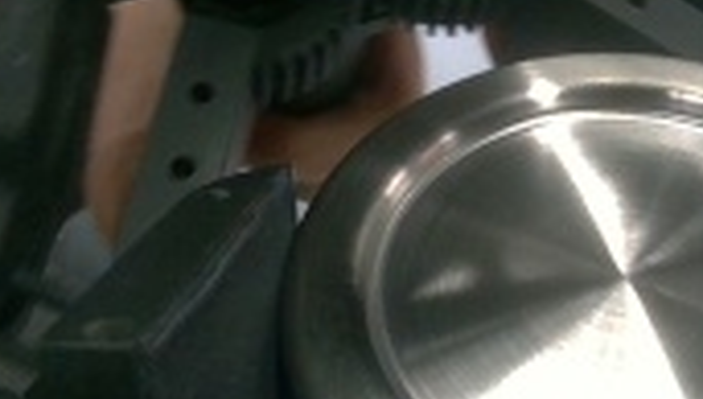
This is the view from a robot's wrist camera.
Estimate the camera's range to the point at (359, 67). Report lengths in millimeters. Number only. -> 170
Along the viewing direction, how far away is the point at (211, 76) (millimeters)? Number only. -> 117
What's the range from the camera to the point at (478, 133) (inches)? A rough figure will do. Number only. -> 4
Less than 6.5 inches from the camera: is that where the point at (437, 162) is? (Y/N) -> Y
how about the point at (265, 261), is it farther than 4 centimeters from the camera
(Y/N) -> Y
